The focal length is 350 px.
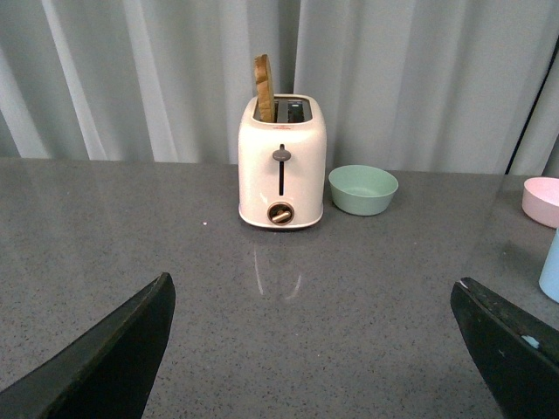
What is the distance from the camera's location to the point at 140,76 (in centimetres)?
66.6

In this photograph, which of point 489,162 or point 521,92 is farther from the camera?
point 489,162

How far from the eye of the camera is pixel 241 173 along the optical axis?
1.664 ft

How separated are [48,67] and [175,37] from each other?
0.899 feet

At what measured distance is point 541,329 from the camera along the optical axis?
0.245 feet

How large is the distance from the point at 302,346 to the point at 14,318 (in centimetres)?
32.8

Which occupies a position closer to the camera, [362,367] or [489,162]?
[362,367]

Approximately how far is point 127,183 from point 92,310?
0.35 meters

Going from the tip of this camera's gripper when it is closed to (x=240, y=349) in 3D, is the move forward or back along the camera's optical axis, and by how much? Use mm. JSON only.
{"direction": "forward", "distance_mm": 260}

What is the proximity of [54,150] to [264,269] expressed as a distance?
0.62m

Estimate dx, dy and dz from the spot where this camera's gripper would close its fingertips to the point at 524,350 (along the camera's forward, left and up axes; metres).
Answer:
(-0.028, -0.044, -0.008)

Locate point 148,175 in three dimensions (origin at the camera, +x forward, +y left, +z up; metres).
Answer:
(0.725, 0.272, 0.080)

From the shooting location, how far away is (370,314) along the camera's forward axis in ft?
1.33

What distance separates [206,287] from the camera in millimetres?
441

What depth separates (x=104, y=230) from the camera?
21.59 inches

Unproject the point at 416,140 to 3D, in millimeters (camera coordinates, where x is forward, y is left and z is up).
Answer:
(727, -287, 156)

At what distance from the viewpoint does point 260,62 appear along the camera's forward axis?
498 millimetres

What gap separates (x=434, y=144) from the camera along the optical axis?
72.7 centimetres

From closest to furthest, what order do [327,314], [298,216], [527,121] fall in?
[327,314], [298,216], [527,121]

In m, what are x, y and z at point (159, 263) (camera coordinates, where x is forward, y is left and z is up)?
(0.481, 0.166, -0.068)

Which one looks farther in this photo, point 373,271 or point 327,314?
point 373,271

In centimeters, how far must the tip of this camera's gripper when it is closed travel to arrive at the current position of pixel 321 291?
34.7

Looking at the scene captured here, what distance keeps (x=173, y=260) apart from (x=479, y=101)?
0.64m

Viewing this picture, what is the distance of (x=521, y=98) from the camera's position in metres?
0.66

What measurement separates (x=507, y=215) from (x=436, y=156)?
195mm

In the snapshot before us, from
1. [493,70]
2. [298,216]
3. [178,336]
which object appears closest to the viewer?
[178,336]

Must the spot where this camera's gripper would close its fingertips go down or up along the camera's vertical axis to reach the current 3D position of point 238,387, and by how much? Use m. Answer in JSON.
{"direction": "down", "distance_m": 0.141}
